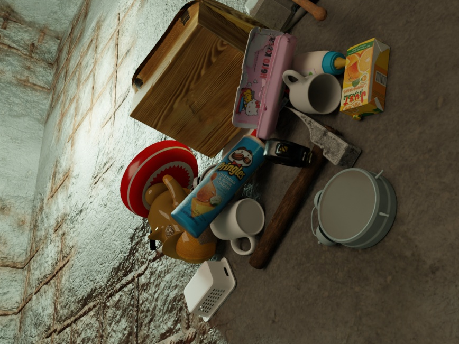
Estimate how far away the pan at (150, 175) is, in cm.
122.1
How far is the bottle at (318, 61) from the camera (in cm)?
90.0
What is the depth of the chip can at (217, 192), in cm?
96.5
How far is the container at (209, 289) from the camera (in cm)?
103.1
